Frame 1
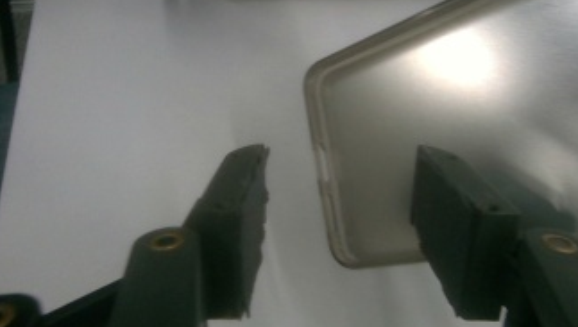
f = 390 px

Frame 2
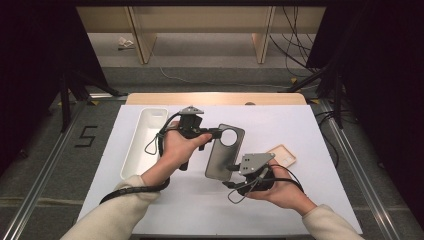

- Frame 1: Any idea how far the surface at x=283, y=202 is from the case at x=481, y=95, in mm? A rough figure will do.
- 113 mm
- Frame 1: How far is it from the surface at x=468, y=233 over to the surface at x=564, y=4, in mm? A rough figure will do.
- 87 mm
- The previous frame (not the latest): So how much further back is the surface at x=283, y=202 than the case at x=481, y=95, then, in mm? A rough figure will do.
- 81 mm
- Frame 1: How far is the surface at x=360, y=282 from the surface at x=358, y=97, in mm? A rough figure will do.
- 93 mm
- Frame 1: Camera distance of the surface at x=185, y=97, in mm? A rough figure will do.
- 232 mm
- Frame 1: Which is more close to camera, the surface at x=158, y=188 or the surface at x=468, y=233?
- The surface at x=468, y=233
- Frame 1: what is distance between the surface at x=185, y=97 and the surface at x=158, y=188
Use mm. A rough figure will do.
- 61 mm
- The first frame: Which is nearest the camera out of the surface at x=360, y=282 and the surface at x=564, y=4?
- The surface at x=564, y=4
